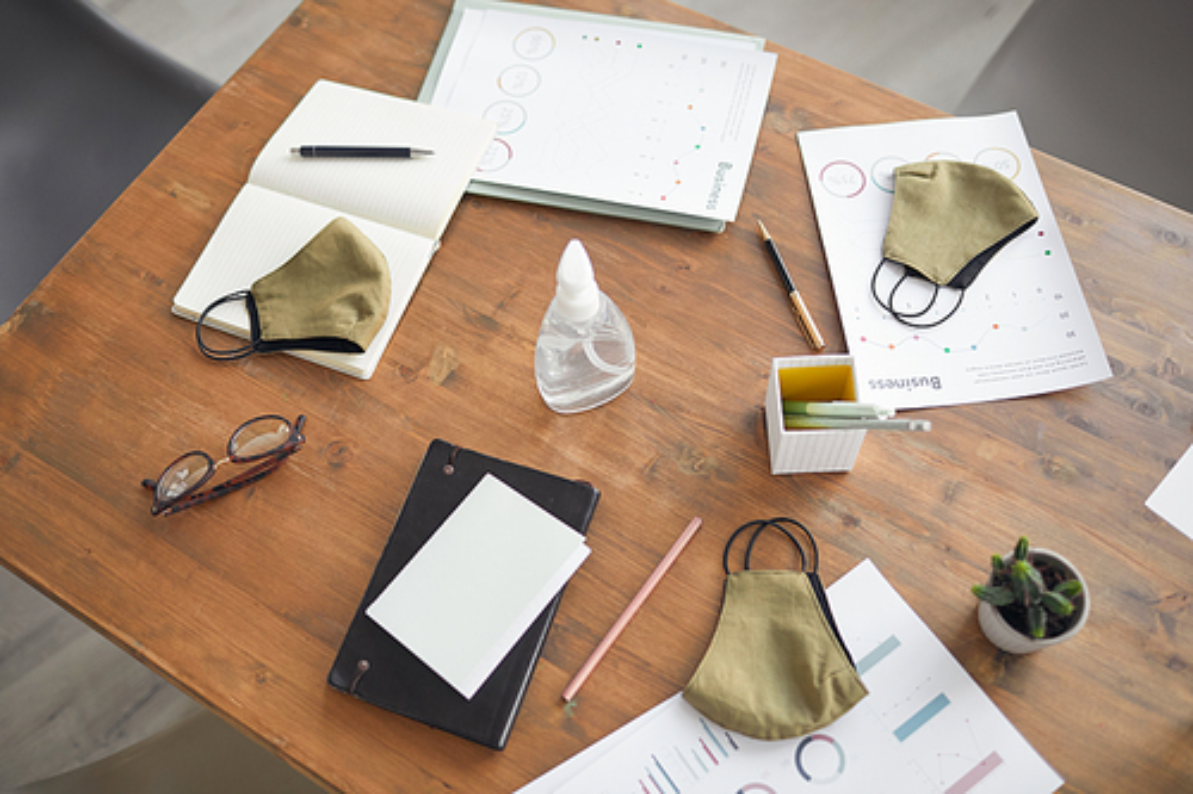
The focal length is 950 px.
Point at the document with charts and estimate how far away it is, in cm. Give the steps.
Pixel: (993, 311)
Opposite edges: (836, 129), (1043, 392)
Size in the image = sqrt((1043 - 836)**2 + (392 - 129)**2) = 335 px
Real size ~ 28.1 cm
Depth = focal length * real size / size in the image = 950 * 28.1 / 335 = 79.7 cm
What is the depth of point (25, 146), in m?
1.204
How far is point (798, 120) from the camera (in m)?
0.898
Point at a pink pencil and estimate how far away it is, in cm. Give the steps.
Pixel: (631, 611)
Opposite edges: (564, 699), (697, 516)
Size in the image = sqrt((697 - 564)**2 + (699 - 516)**2) = 226 px
Real size ~ 16.8 cm
Depth = focal length * real size / size in the image = 950 * 16.8 / 226 = 70.6 cm
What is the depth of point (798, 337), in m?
0.803
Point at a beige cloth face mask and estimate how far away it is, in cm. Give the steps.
Pixel: (774, 652)
Opposite edges: (774, 737), (776, 518)
Size in the image = sqrt((776 - 774)**2 + (737 - 518)**2) = 219 px
Real size ~ 15.8 cm
Depth = focal length * real size / size in the image = 950 * 15.8 / 219 = 68.5 cm
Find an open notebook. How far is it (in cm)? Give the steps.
Pixel: (335, 194)
Opposite edges: (175, 313), (468, 115)
Size in the image = sqrt((468 - 175)**2 + (313 - 115)**2) = 354 px
Real size ~ 32.8 cm
Depth = focal length * real size / size in the image = 950 * 32.8 / 354 = 88.0 cm
